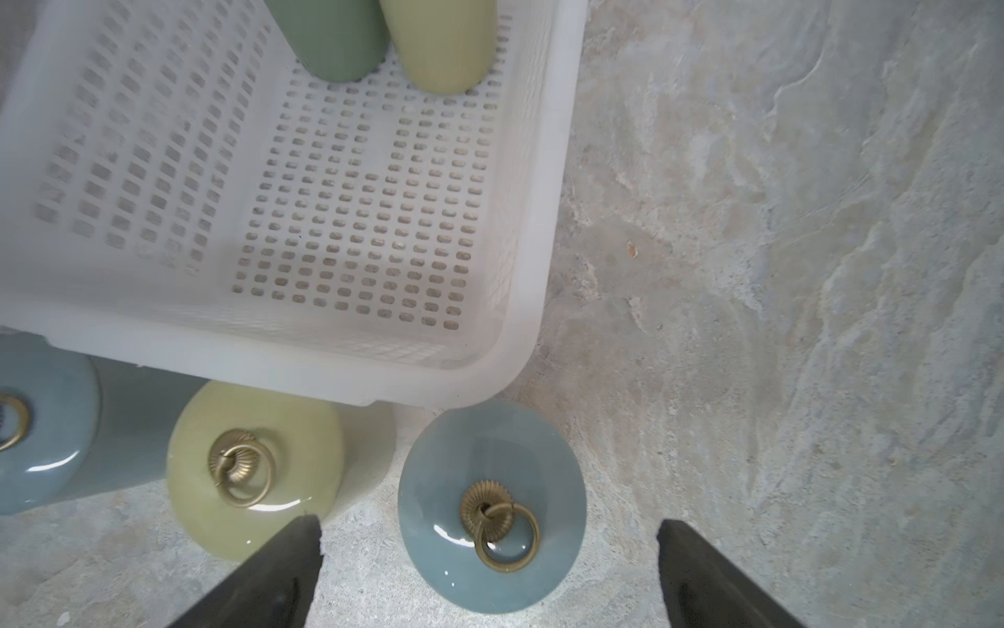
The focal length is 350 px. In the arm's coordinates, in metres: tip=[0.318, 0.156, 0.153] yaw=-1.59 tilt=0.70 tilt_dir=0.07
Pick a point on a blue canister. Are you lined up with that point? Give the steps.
Blue canister: at (492, 506)
Where the gripper would land if lowered vertically: (496, 496)
Offset right in the image: about -0.002 m
Offset up in the image: about -0.003 m
Image right, in the arm's axes = (cos(yaw), sin(yaw)) = (cos(-1.59), sin(-1.59)) = (-0.019, -1.000)
Image up, in the arm's axes = (-sin(yaw), cos(yaw)) = (1.000, -0.019)
Move = offset right * image right + offset up * image up = -0.002 * (-0.019, -1.000) + (-0.003) * (1.000, -0.019) = (-0.003, 0.002) m
New position = tip + move = (0.318, 0.156) + (-0.003, 0.002) = (0.315, 0.158) m
Distance to move = sqrt((-0.003)^2 + 0.002^2) = 0.004 m
Lined up (within 0.02 m)? 0.004 < 0.02, so yes
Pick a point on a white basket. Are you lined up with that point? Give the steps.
White basket: at (303, 374)
Where the gripper would land if lowered vertically: (496, 496)
Offset right in the image: about -0.079 m
Offset up in the image: about 0.042 m
Image right, in the arm's axes = (cos(yaw), sin(yaw)) = (cos(-1.59), sin(-1.59)) = (-0.019, -1.000)
Image up, in the arm's axes = (-sin(yaw), cos(yaw)) = (1.000, -0.019)
Move = offset right * image right + offset up * image up = -0.079 * (-0.019, -1.000) + 0.042 * (1.000, -0.019) = (0.044, 0.078) m
New position = tip + move = (0.318, 0.156) + (0.044, 0.078) = (0.362, 0.234) m
Distance to move = sqrt(0.044^2 + 0.078^2) = 0.090 m
Lined up (within 0.02 m)? 0.090 >= 0.02, so no
